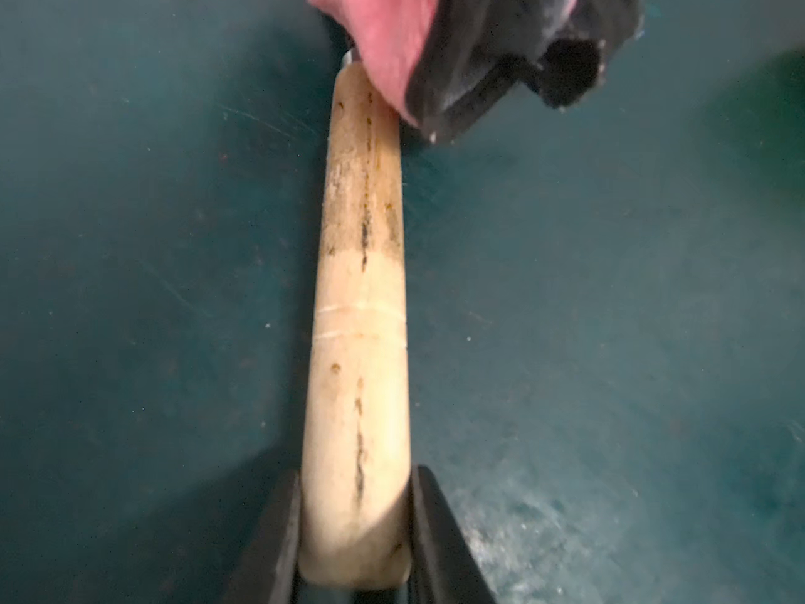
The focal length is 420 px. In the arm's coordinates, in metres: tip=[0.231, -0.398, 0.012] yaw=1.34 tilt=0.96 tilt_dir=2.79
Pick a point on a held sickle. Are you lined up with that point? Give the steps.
Held sickle: at (360, 354)
Where the gripper would land if lowered vertically: (353, 502)
Error right in the image ~ -0.003 m
Error up in the image ~ 0.026 m
Image right, in the arm's axes = (cos(yaw), sin(yaw)) = (cos(1.34), sin(1.34)) = (0.229, 0.973)
Image up, in the arm's axes = (-sin(yaw), cos(yaw)) = (-0.973, 0.229)
Move = error right * image right + error up * image up = -0.003 * (0.229, 0.973) + 0.026 * (-0.973, 0.229) = (-0.026, 0.003) m
New position = tip + move = (0.231, -0.398) + (-0.026, 0.003) = (0.205, -0.395) m
Length of the move = sqrt((-0.026)**2 + 0.003**2) = 0.026 m
Lined up (within 0.02 m)? 0.026 >= 0.02, so no
